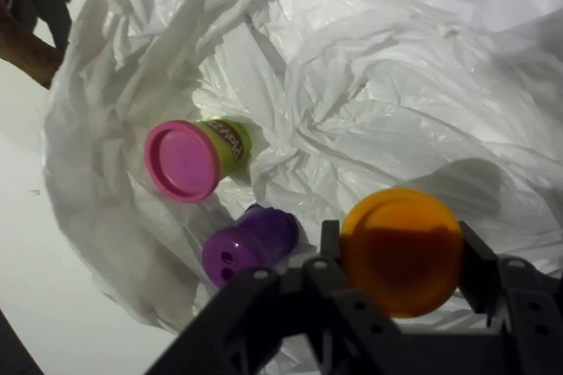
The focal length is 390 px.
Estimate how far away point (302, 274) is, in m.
0.123
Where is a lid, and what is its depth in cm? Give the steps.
Position in the image: (402, 210)
Edges: (354, 207), (453, 292)
Apparent size = √((453 − 354)² + (292 − 207)²) = 130 px
Actual size ≈ 5.0 cm
Distance = focal length × actual size ÷ apparent size = 390 × 5.0 ÷ 130 = 15.0 cm
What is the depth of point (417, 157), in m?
0.220
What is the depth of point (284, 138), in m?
0.224
